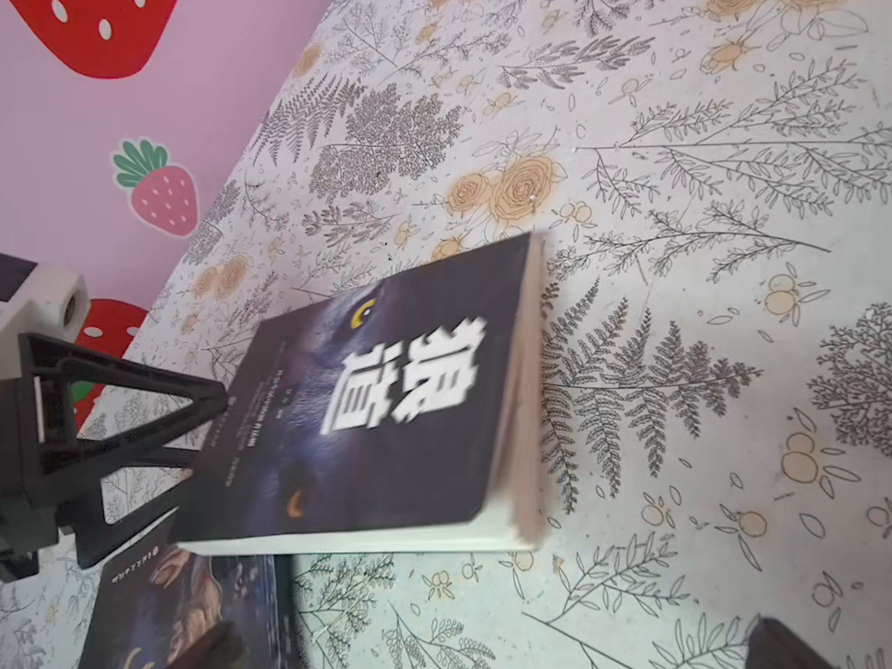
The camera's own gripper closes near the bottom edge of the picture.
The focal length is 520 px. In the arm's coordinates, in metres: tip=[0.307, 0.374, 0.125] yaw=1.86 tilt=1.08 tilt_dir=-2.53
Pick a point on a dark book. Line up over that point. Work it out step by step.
Dark book: pixel (369, 449)
Where the gripper would land: (652, 664)
Gap right in the image ≈ -0.107 m
Gap up in the image ≈ 0.082 m
Image right, in the arm's axes = (cos(yaw), sin(yaw)) = (cos(1.86), sin(1.86)) = (-0.285, 0.958)
Image up, in the arm's axes = (-sin(yaw), cos(yaw)) = (-0.958, -0.285)
Move = gap right × image right + gap up × image up = -0.107 × (-0.285, 0.958) + 0.082 × (-0.958, -0.285) = (-0.048, -0.126) m
New position = tip + move = (0.307, 0.374) + (-0.048, -0.126) = (0.259, 0.248) m
Distance to move = √((-0.048)² + (-0.126)²) = 0.135 m
Lined up before the move (within 0.02 m)? 0.135 ≥ 0.02, so no
